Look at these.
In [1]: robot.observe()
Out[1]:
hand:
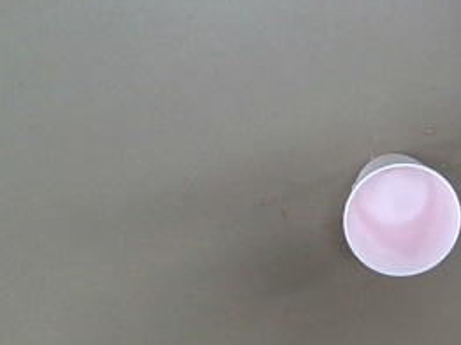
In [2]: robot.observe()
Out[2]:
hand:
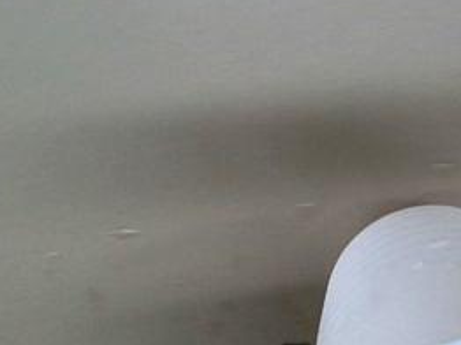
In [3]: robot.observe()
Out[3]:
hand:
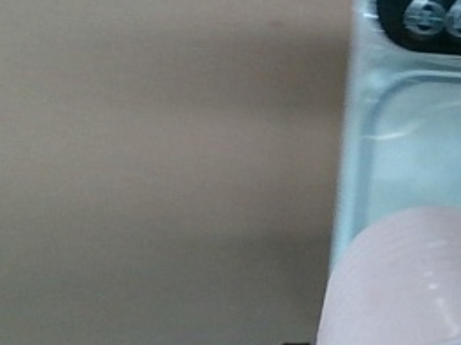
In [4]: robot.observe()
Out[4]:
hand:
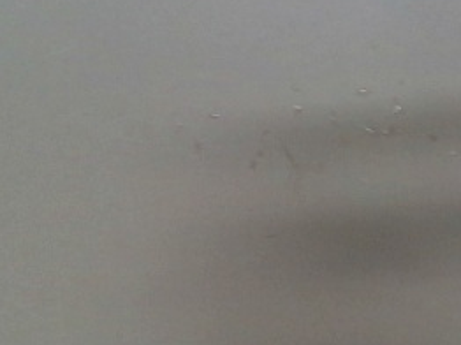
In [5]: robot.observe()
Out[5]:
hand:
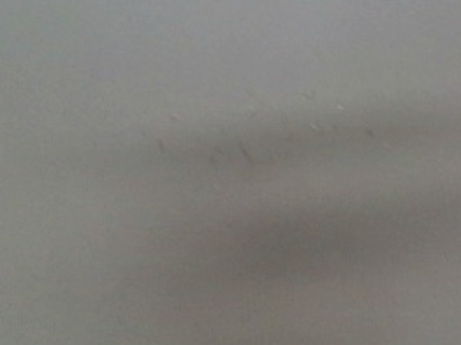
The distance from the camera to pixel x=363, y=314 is 0.60 m.
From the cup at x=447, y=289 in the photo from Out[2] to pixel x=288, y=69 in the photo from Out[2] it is 0.10 m.
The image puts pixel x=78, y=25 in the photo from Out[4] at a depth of 0.51 m.
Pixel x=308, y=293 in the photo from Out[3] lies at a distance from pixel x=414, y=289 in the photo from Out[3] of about 0.16 m.
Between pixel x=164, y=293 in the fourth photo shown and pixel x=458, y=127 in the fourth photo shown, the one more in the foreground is pixel x=458, y=127 in the fourth photo shown.
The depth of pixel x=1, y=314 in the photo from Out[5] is 0.64 m.
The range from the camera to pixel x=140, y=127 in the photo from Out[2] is 0.24 m.
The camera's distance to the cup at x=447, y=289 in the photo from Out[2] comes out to 0.15 m.
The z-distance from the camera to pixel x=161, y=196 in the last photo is 0.59 m.
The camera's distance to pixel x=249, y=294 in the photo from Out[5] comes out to 0.61 m.
